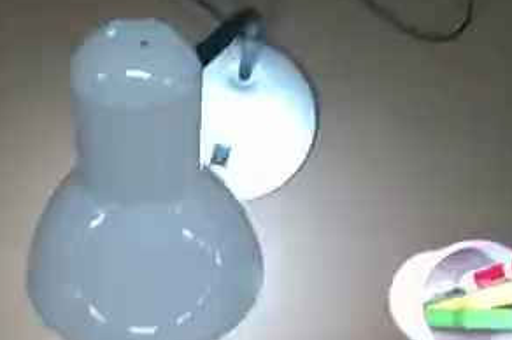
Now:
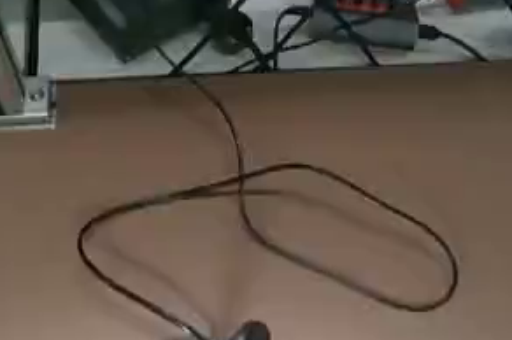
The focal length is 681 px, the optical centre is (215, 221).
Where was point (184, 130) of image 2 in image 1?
out of view
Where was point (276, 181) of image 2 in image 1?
out of view
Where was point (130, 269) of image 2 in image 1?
out of view
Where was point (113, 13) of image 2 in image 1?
out of view
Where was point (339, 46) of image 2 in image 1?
out of view
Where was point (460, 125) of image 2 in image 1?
out of view
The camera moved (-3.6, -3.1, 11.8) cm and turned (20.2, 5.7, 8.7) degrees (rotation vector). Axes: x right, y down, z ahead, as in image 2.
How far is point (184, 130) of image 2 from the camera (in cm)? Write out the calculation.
Match in image 1: out of view, so can't triangulate
Depth ≈ 56.7 cm
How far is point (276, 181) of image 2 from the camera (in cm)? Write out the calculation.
Match in image 1: out of view, so can't triangulate
Depth ≈ 54.9 cm
